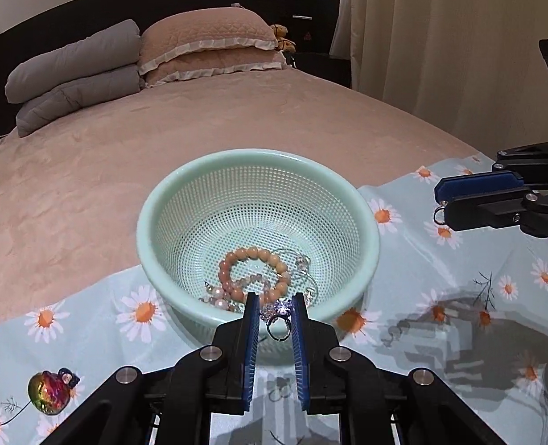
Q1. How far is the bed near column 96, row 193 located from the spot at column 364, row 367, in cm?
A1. approximately 45.2 centimetres

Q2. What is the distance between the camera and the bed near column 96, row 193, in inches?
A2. approximately 14.9 inches

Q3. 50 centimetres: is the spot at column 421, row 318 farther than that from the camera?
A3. no

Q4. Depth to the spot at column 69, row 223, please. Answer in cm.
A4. approximately 32.4 centimetres

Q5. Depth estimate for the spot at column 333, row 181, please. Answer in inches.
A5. approximately 11.0 inches

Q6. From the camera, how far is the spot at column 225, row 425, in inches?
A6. approximately 6.4 inches

